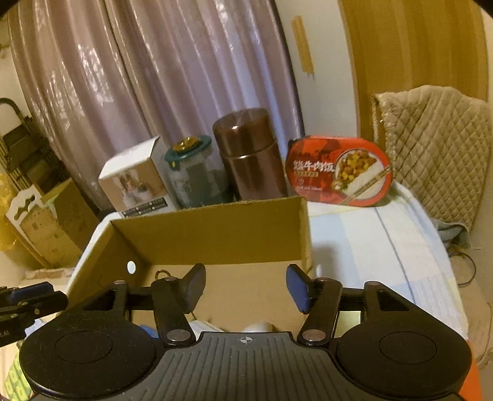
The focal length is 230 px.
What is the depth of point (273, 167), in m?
0.420
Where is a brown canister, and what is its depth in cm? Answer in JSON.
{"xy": [245, 138], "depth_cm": 37.6}
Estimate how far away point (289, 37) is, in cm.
82.7
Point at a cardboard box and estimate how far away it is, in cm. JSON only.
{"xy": [134, 180], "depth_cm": 41.5}
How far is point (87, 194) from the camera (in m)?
1.582
